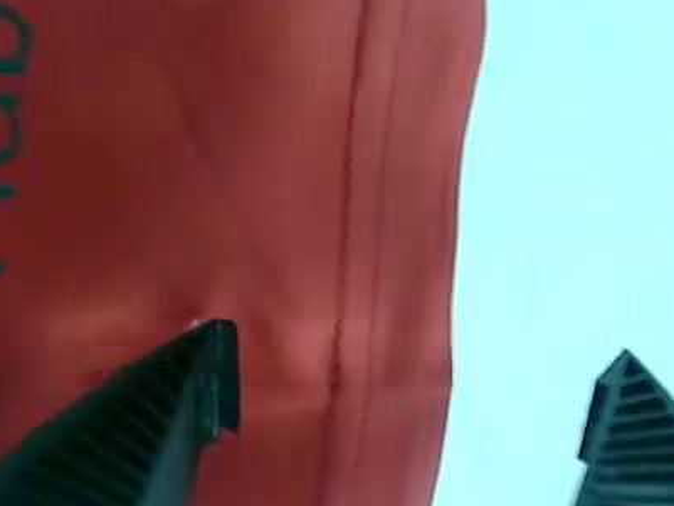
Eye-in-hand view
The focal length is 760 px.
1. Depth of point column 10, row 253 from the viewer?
0.139 meters
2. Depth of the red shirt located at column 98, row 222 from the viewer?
0.140 meters
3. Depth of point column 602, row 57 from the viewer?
0.152 meters
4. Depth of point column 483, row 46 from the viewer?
0.149 meters
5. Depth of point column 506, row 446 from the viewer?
0.181 meters
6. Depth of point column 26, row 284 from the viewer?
0.140 meters
